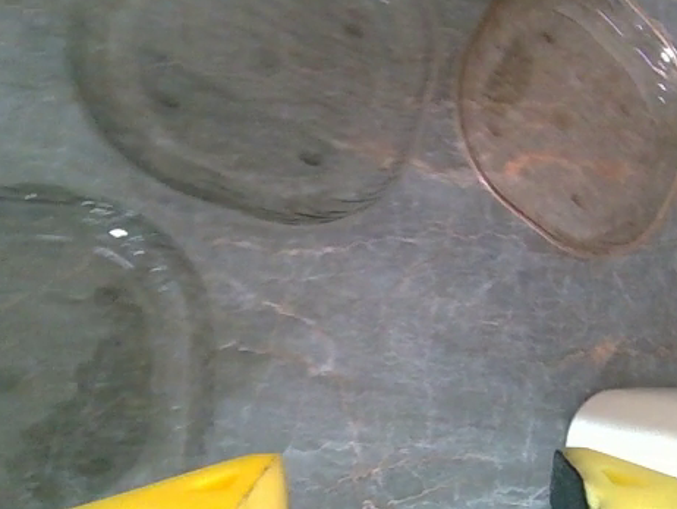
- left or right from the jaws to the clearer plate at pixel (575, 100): right
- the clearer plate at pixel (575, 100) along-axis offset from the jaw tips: 10.2 in
